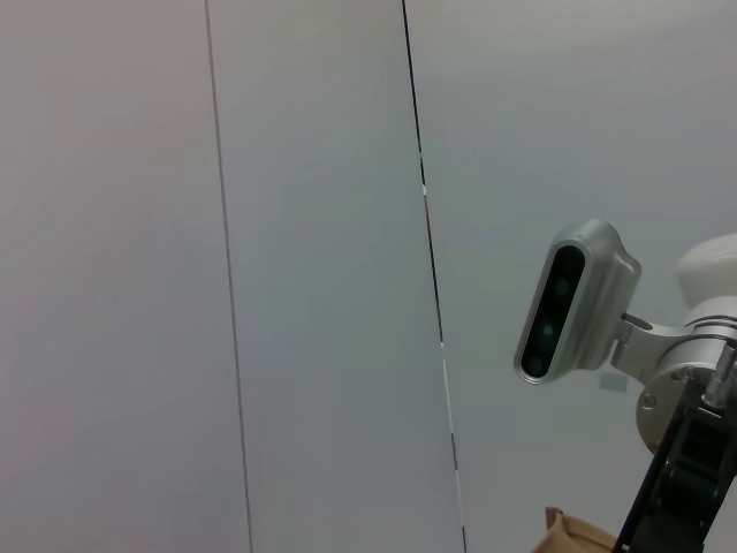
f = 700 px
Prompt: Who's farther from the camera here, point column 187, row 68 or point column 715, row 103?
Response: Point column 715, row 103

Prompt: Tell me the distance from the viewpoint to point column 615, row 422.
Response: 824 mm

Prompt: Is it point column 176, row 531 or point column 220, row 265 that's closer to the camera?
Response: Point column 176, row 531

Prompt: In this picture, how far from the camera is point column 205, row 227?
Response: 551 mm

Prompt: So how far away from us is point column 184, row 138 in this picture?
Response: 546 mm

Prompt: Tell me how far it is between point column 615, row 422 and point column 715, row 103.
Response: 375 mm

